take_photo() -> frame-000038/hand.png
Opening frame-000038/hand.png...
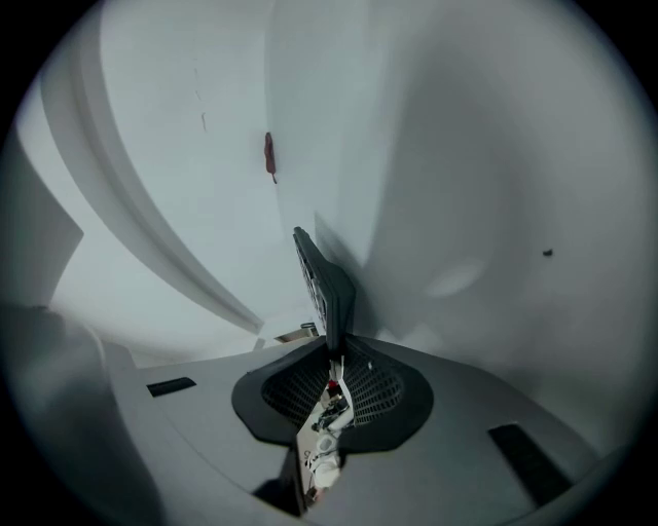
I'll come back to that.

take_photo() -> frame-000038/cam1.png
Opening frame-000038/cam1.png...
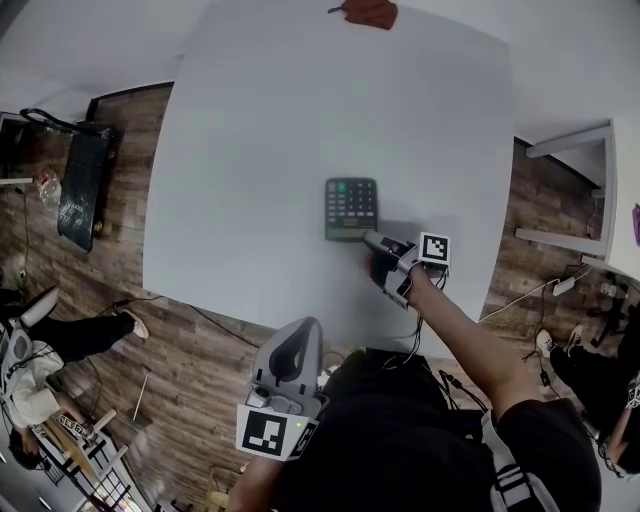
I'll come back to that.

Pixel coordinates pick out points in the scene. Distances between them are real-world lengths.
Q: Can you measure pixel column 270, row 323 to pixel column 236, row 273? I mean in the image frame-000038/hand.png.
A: 1137 mm.
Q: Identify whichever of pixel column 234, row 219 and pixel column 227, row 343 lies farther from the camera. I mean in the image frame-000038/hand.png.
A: Pixel column 227, row 343.
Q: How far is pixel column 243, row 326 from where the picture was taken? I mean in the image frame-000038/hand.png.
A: 1397 mm.
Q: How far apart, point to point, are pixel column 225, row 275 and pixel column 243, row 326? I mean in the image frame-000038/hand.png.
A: 765 mm.
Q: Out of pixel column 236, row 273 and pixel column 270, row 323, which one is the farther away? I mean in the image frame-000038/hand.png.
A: Pixel column 270, row 323.
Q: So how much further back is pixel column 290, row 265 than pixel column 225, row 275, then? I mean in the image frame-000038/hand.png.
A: 267 mm.
